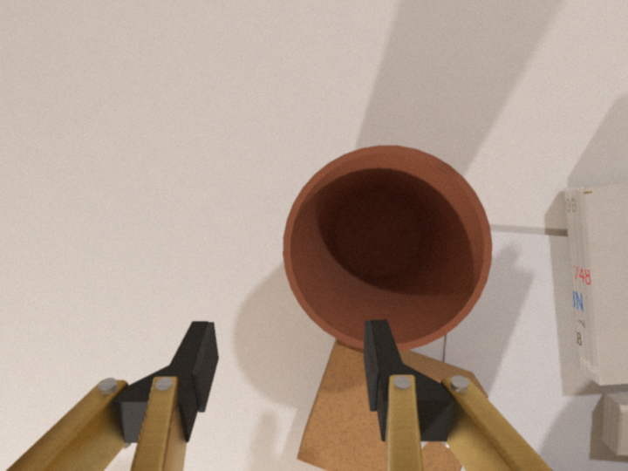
(1) Say the depth of the box @ (351, 422). Answer in cm.
Solution: roughly 26.1 cm
(2) Say the depth of the cup @ (387, 246). Answer in cm.
Solution: roughly 29.0 cm
(3) Say the depth of point (591, 277). Answer in cm.
Solution: roughly 25.6 cm
(4) Say the depth of point (36, 119). Answer in cm.
Solution: roughly 31.3 cm
(5) Say the depth of point (313, 341). Answer in cm.
Solution: roughly 30.3 cm
(6) Say the depth of point (355, 88). Answer in cm.
Solution: roughly 29.1 cm
(7) How far does the camera sit from point (361, 69)? Answer in cm.
Solution: roughly 29.0 cm
